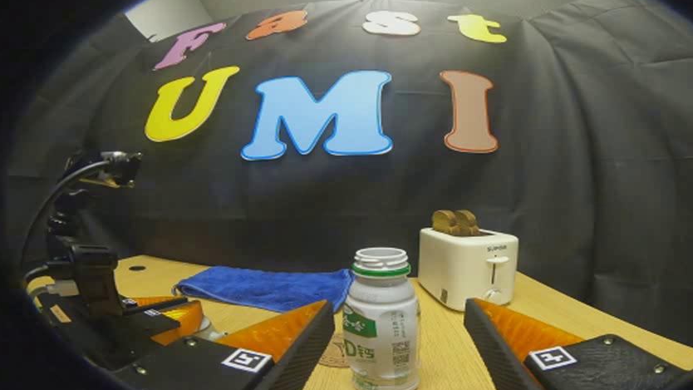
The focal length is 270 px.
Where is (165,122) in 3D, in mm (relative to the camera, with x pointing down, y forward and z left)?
(-291, 733, 601)

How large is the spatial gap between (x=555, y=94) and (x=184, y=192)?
3.711 ft

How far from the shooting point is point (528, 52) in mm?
593

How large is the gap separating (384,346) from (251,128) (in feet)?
2.249

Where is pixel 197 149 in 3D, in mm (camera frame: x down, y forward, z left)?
(-168, 728, 448)

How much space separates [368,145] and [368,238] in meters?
0.244

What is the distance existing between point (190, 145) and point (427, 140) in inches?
26.74

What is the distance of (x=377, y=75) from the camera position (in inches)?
25.54

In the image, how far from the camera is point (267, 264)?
2.147ft

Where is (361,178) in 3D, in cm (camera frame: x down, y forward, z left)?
(-4.5, 62.9, -3.3)

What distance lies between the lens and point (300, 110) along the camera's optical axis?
2.199ft

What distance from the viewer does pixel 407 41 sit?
65.3 cm

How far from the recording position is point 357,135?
2.106 feet

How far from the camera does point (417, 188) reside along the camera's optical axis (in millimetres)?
609

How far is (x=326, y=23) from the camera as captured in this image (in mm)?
696

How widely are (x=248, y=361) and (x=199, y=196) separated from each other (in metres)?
0.755

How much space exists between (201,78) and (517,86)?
99.0 centimetres

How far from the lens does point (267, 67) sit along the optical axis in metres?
0.711
